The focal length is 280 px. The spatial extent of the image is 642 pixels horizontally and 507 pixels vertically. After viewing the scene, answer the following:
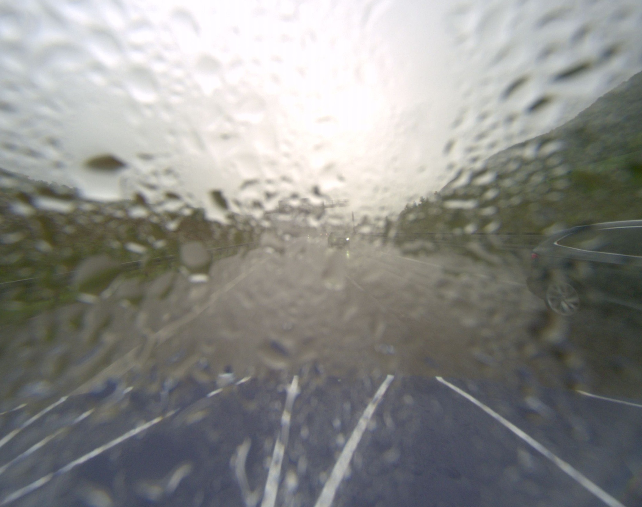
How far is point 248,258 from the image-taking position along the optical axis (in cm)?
1898

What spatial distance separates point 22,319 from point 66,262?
294 inches

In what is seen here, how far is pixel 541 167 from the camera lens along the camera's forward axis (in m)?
55.8

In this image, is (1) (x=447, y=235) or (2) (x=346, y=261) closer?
(2) (x=346, y=261)

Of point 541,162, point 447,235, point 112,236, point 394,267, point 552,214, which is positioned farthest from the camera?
point 541,162

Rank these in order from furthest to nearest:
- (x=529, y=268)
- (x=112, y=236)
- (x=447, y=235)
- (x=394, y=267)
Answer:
(x=447, y=235), (x=112, y=236), (x=394, y=267), (x=529, y=268)

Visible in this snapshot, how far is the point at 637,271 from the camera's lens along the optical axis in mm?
3631

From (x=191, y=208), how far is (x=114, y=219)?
19784 millimetres

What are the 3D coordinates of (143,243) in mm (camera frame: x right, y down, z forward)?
(-12351, -703, 18189)

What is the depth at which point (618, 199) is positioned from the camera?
119 ft

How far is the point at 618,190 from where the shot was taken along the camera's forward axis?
3779 cm

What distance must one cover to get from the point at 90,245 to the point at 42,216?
11.4 feet

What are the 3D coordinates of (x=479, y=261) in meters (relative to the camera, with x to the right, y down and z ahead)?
(3.46, 0.15, 6.55)

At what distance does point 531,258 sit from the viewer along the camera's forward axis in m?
5.32

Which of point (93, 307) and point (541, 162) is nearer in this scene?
point (93, 307)

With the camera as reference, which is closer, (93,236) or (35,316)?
(35,316)

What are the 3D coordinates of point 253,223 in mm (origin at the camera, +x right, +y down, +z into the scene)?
(-18207, -7984, 71516)

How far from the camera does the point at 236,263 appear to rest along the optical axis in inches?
619

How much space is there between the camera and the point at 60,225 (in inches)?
560

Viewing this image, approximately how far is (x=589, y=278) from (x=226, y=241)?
36213mm

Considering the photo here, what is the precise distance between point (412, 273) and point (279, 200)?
59.3m

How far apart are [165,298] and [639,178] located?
55116 mm

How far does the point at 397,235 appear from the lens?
30.7 m
